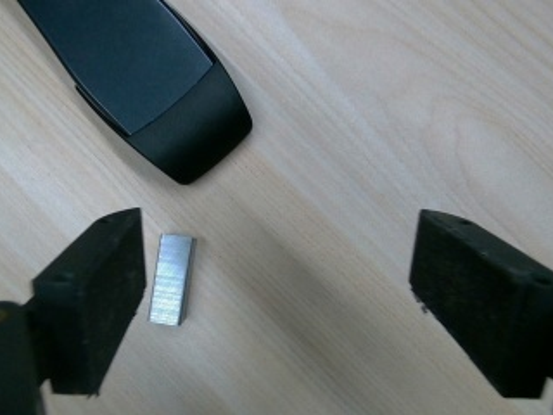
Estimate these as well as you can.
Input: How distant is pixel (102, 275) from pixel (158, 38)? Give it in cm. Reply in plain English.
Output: The distance separating pixel (158, 38) and pixel (102, 275) is roughly 10.6 cm.
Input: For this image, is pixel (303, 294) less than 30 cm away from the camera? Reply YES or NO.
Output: YES
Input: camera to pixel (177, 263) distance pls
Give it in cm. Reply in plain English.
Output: By my estimate, pixel (177, 263) is 14.0 cm from the camera.
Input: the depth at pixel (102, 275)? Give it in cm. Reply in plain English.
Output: Pixel (102, 275) lies at roughly 6.8 cm from the camera.
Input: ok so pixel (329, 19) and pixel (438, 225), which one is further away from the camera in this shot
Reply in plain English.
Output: From the camera's viewpoint, the farther of pixel (329, 19) and pixel (438, 225) is pixel (329, 19).
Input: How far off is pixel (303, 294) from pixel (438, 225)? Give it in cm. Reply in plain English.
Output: Measured in 3D, the distance from pixel (438, 225) to pixel (303, 294) is 7.5 cm.
